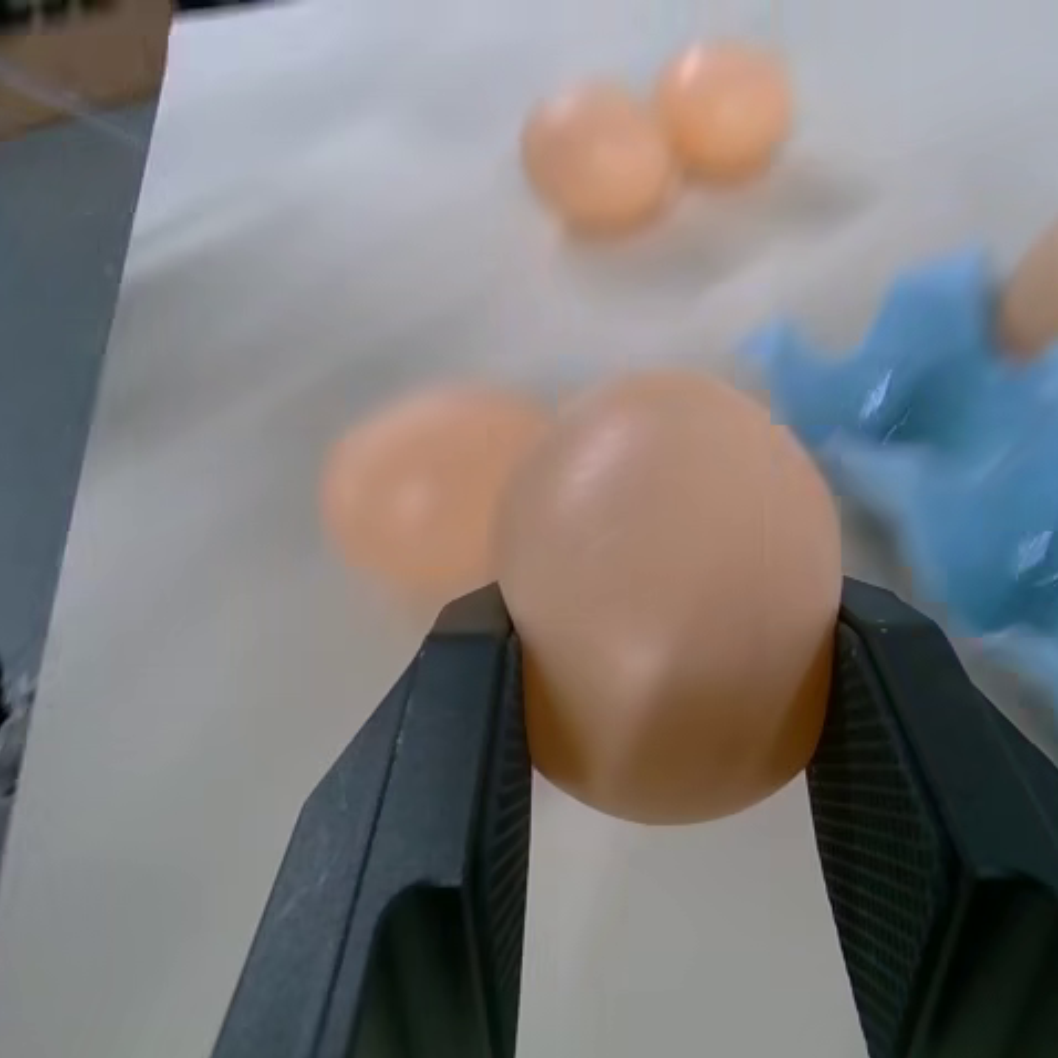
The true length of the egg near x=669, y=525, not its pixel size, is 4.5 cm.
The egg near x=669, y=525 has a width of 3.1 cm.
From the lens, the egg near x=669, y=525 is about 7.9 cm away.
